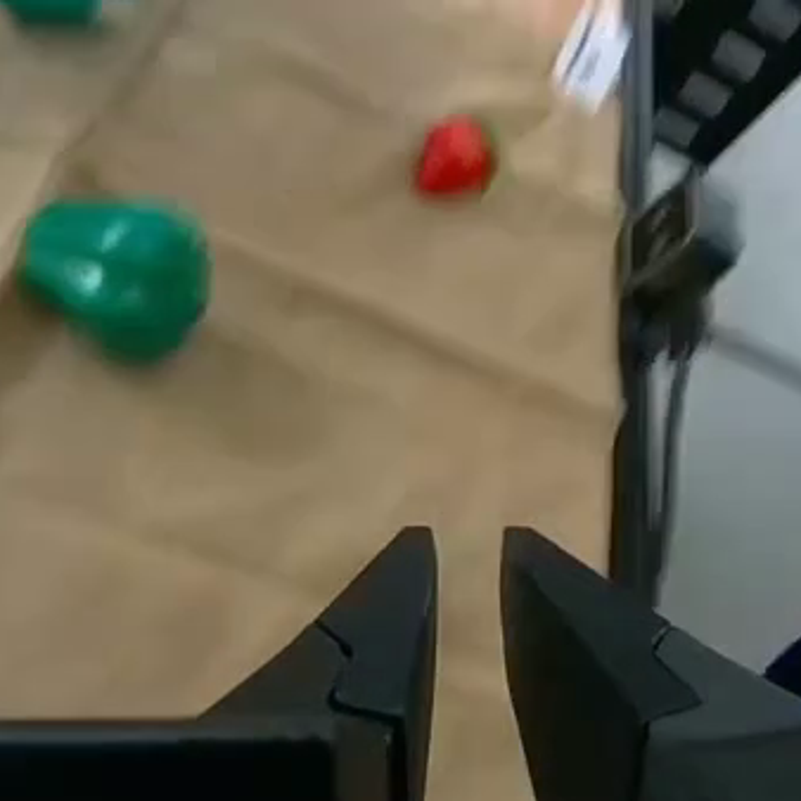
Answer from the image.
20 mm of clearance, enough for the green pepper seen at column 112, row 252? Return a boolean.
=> False
